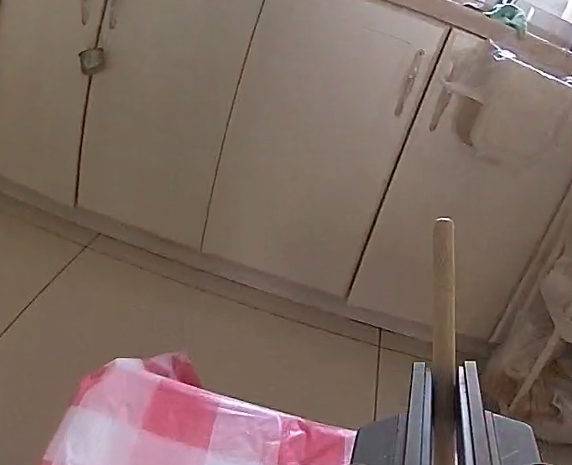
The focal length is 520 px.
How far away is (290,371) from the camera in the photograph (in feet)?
3.492

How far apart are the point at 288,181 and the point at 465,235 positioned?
1.312 feet

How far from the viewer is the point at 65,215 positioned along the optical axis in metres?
1.293

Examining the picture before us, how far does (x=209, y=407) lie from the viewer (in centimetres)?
41.0

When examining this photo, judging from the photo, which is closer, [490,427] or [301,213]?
[490,427]

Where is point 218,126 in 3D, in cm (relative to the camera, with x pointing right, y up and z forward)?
(-15.1, 22.2, 109.0)

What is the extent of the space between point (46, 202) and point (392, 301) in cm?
94.2

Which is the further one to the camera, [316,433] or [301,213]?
[301,213]

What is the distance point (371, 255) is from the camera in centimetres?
113.8

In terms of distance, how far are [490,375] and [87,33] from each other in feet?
3.869

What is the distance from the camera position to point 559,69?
869mm

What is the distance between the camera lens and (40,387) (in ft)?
2.833

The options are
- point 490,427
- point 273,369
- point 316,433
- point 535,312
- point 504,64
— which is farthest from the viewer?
point 273,369

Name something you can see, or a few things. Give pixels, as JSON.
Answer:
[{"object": "wooden chopstick", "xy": [444, 274]}]

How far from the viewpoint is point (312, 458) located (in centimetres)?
38.8

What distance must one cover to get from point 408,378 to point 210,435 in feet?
2.673

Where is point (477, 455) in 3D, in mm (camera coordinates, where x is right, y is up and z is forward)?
(31, -39, 78)

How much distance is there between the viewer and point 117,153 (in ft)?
3.845
